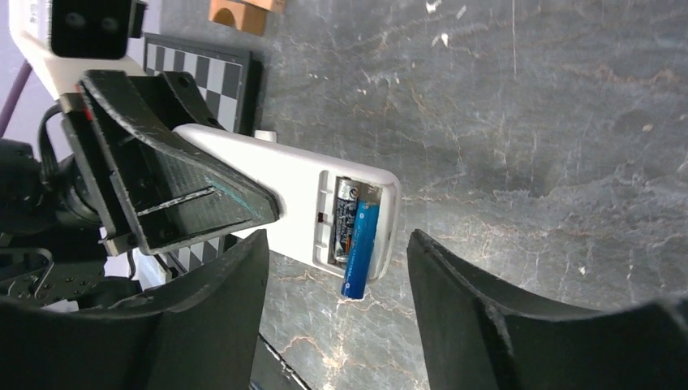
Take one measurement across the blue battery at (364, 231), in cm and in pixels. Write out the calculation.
Actual span ≈ 5.0 cm
Edges: (351, 298), (373, 187)
Span in pixels = √((373 − 351)² + (298 − 187)²) = 113 px
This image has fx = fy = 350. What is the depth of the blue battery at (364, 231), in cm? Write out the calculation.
Depth = focal length × actual span ÷ span in pixels = 350 × 5.0 ÷ 113 = 15.5 cm
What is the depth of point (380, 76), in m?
0.265
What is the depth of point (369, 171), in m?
0.149
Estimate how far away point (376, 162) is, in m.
0.273
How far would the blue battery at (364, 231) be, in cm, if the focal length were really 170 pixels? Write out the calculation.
Depth = focal length × actual span ÷ span in pixels = 170 × 5.0 ÷ 113 = 7.5 cm
